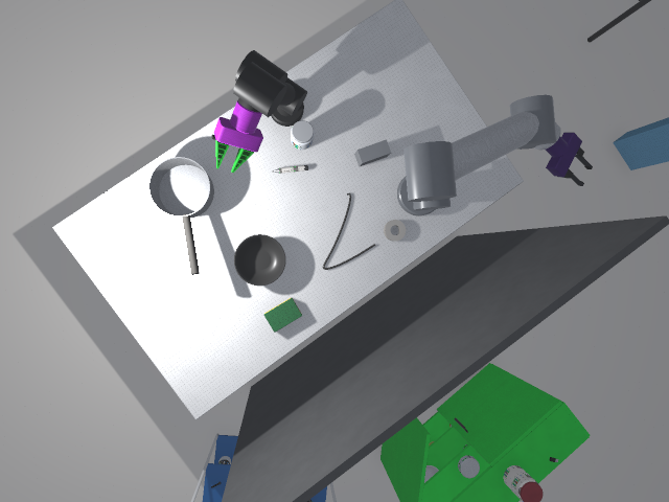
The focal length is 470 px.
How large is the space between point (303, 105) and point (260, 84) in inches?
17.76

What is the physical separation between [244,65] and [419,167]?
0.441 meters

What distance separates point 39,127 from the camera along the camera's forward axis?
223.0 centimetres

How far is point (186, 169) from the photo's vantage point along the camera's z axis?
1413 mm

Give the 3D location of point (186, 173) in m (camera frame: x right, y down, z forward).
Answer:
(-0.447, -0.236, 1.413)

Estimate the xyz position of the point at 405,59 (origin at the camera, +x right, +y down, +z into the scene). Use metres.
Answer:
(0.225, -0.612, 1.489)

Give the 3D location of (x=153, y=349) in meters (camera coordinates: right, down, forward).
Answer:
(-0.545, 0.297, 1.404)

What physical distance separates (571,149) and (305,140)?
0.755m

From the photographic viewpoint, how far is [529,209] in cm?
248.7

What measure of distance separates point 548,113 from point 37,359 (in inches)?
93.74

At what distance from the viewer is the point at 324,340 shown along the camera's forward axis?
2.215 meters

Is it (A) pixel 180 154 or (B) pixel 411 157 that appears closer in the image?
(B) pixel 411 157

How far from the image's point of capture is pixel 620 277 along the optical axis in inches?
99.99

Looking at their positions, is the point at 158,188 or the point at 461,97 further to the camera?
the point at 461,97

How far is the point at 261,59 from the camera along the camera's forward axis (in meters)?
1.025

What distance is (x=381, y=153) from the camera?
1.417 metres

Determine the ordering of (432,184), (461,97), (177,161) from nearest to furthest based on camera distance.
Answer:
(432,184) → (177,161) → (461,97)

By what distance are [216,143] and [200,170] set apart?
1.059 feet

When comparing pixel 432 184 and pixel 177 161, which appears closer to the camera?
pixel 432 184

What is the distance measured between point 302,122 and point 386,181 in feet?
1.059

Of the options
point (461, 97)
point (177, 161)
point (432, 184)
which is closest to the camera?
point (432, 184)

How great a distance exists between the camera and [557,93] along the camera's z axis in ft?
8.221

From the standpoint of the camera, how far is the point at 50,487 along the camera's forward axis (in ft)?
7.312
